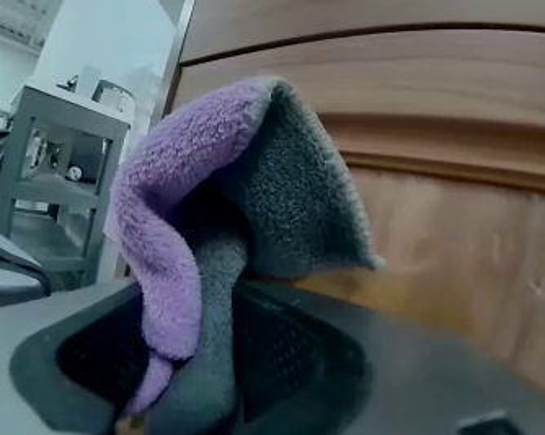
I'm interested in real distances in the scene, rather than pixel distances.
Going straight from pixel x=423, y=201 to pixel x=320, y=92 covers 5 centimeters.
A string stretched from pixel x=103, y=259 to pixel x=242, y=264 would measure 100 centimeters.
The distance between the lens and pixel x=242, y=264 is 10 centimeters.
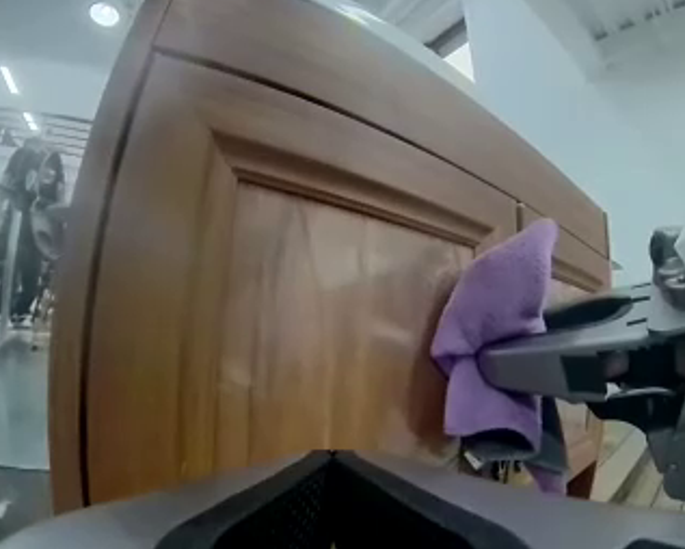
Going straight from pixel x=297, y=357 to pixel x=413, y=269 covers 9 centimeters.
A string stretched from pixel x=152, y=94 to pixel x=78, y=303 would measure 9 centimeters.
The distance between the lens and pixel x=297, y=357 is 15 centimeters.
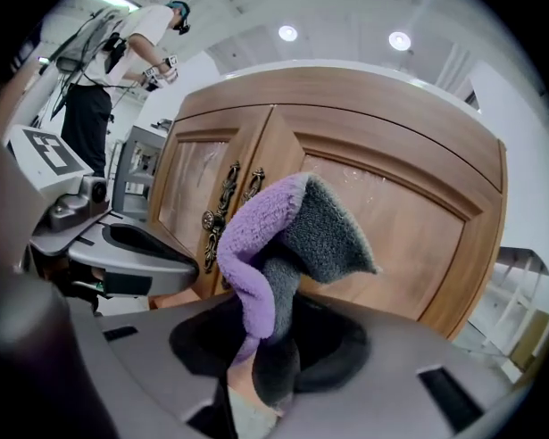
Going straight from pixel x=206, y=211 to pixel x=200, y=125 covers 17 centimeters.
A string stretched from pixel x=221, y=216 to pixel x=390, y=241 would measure 17 centimeters.
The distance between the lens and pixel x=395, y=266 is 9 centimeters.
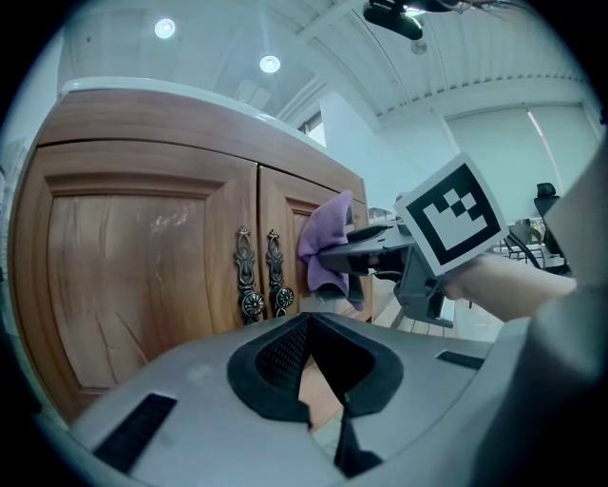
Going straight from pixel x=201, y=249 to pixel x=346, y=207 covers 16 centimeters.
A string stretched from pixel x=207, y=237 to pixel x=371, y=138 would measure 312 centimeters.
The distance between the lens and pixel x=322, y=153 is 24 centimeters.
